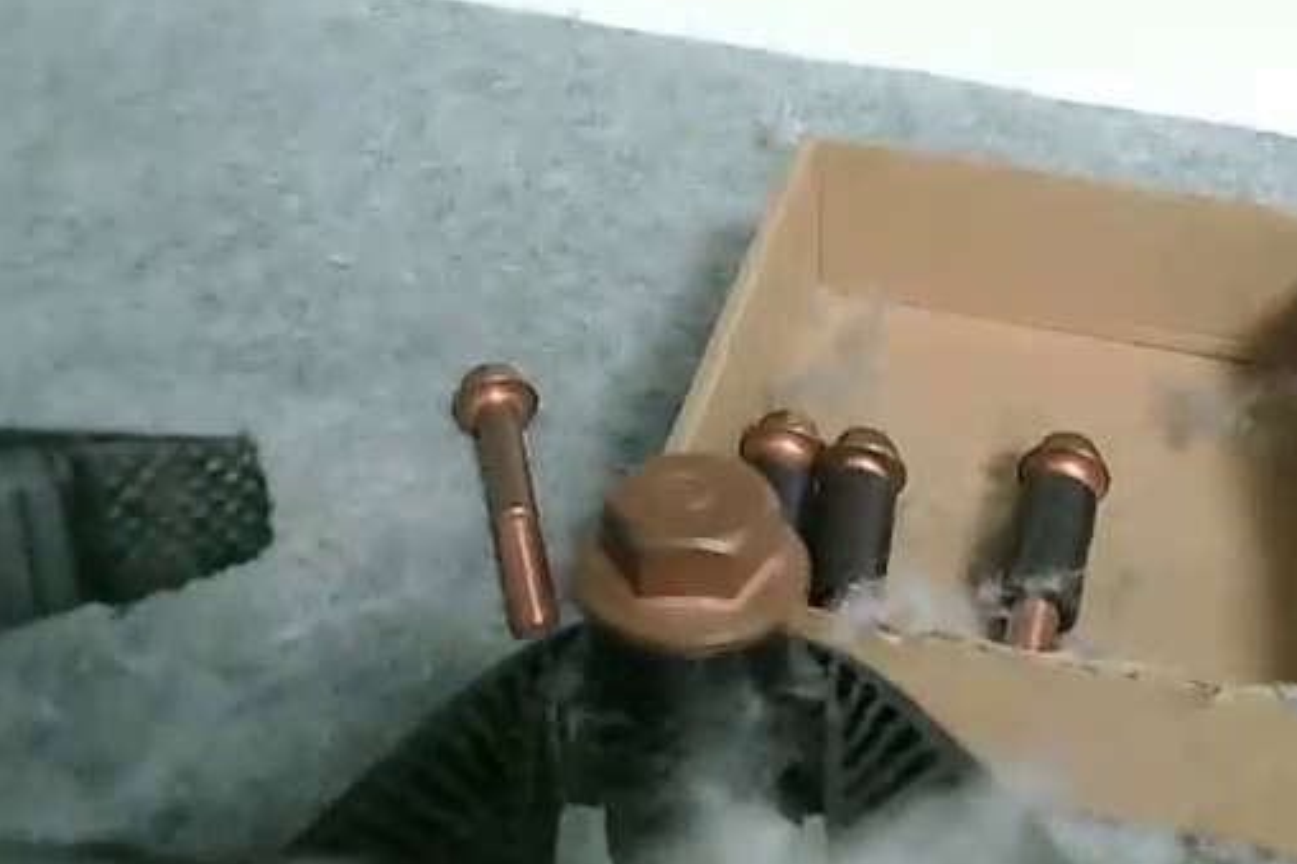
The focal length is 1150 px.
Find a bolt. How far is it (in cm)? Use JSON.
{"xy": [689, 554], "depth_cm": 10.6}
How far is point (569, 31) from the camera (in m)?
0.48
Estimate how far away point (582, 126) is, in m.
0.42
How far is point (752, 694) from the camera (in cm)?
11.0
